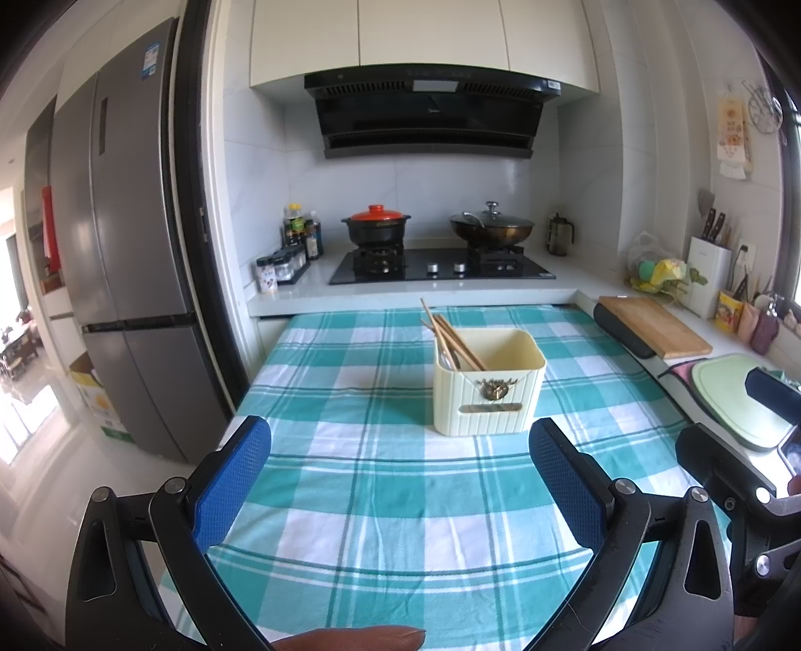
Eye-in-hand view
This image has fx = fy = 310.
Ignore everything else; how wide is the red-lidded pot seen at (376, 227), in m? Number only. 0.201
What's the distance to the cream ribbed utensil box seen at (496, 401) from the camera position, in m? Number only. 0.420
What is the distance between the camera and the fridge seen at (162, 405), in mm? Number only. 998
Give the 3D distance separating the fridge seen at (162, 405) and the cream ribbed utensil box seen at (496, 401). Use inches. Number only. 50.7
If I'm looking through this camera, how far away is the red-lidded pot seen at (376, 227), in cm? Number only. 101.1
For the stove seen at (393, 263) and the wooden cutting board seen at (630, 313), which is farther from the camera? stove
